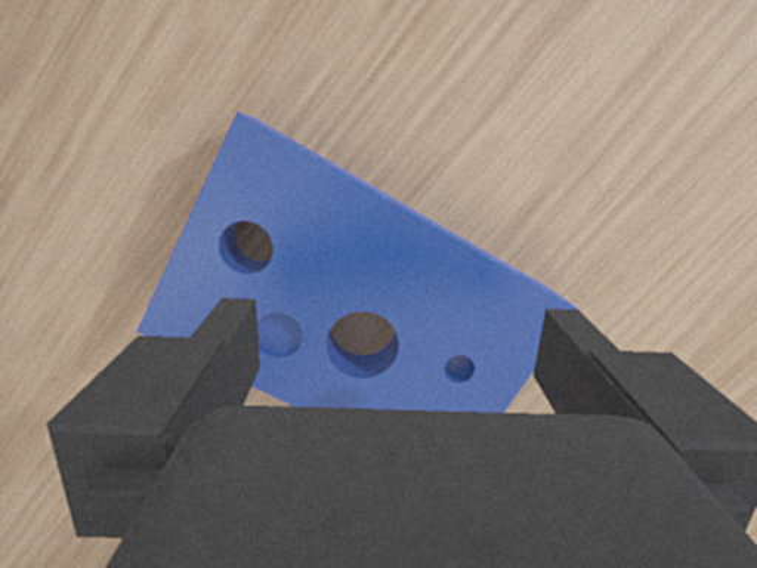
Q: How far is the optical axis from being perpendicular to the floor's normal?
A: About 74 deg.
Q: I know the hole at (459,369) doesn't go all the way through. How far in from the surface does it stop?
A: About 0.007 m.
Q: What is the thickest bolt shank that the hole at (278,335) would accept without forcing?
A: About 0.019 m.
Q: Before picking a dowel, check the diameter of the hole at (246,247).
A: About 0.020 m.
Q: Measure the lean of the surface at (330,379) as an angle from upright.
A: About 90 deg.
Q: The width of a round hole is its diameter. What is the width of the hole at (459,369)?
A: About 0.013 m.
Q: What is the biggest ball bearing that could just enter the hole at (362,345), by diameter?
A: About 0.029 m.
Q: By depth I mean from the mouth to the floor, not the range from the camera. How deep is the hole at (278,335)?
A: About 0.003 m.
